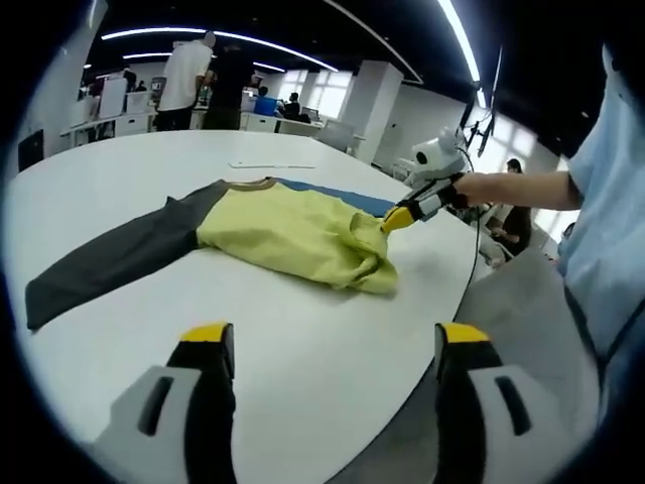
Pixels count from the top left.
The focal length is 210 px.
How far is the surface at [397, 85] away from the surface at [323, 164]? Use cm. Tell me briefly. roughly 473.3 centimetres
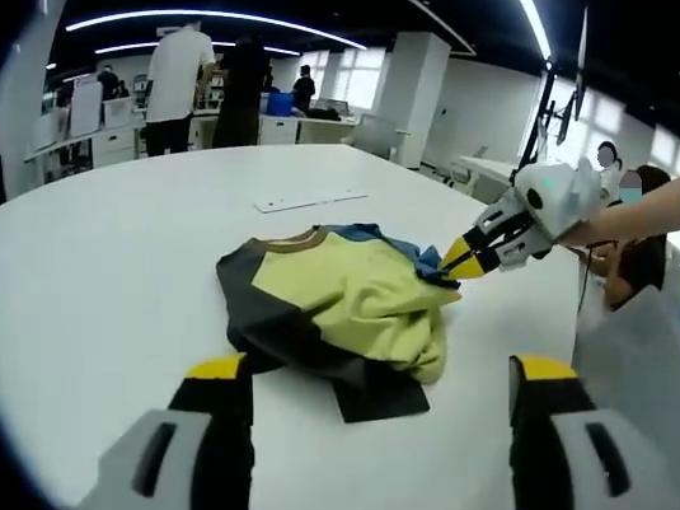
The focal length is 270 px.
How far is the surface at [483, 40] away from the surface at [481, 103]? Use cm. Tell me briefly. roughly 131.0 centimetres
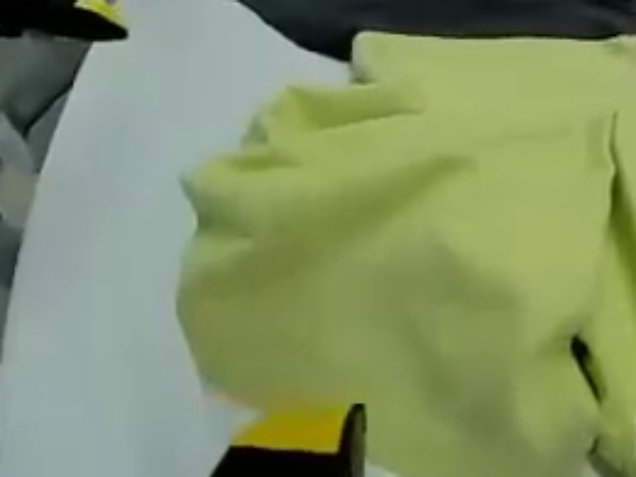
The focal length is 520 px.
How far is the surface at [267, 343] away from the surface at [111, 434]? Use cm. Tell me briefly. roughly 9.7 centimetres
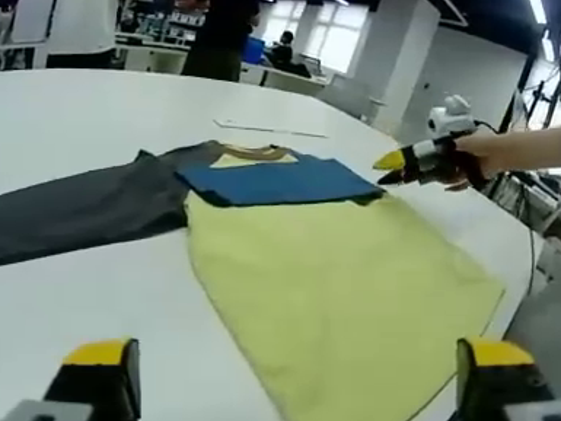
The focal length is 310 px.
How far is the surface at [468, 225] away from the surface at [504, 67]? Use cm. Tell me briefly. roughly 497.1 centimetres
